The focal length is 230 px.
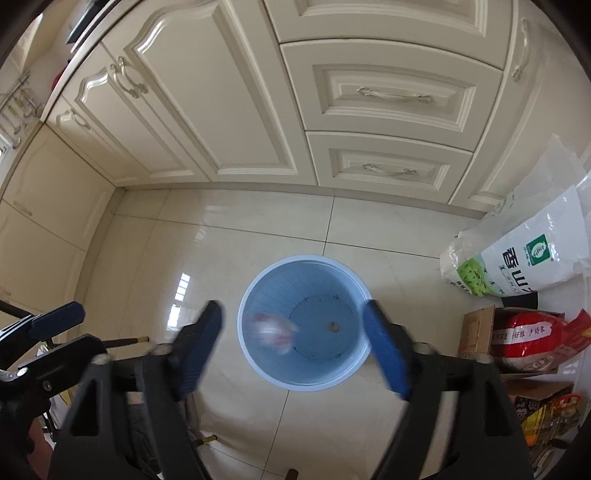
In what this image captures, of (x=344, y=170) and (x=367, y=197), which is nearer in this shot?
(x=344, y=170)

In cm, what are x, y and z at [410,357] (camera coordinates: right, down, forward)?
(5.4, 5.1, 8.3)

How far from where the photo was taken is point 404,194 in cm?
60.2

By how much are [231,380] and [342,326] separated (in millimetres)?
376

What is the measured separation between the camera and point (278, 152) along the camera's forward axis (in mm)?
596

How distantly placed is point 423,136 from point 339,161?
0.238 meters

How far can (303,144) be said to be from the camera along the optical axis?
0.542 m

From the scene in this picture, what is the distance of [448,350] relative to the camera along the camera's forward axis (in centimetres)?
48.4

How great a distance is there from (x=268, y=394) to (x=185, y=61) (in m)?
0.873

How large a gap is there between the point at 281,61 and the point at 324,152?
10.51 inches

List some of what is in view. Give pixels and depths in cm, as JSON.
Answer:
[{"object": "round light-blue plastic bin", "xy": [259, 364], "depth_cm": 37.0}]

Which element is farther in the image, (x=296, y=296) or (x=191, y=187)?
(x=191, y=187)

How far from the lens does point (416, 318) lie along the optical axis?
54.8 centimetres

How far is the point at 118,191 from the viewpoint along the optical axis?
1058 millimetres

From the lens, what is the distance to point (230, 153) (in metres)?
0.641

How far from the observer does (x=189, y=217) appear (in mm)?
866

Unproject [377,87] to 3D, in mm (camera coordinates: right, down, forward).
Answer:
(161, -291, 330)

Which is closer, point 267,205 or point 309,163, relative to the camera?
point 309,163
